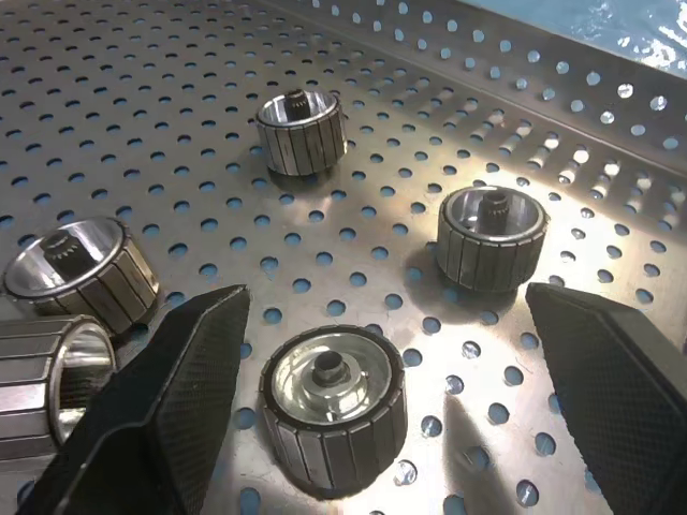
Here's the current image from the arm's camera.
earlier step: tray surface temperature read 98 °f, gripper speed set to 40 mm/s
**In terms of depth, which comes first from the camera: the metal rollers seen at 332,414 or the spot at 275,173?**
metal rollers seen at 332,414

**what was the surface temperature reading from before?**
the tray surface temperature read 98 °f.

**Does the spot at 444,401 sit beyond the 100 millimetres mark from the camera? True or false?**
True.

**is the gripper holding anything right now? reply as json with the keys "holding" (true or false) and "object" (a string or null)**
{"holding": false, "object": null}

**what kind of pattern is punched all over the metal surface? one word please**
holes

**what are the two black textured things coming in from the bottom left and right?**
the gripper's fingers

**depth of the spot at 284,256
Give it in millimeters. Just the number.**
161

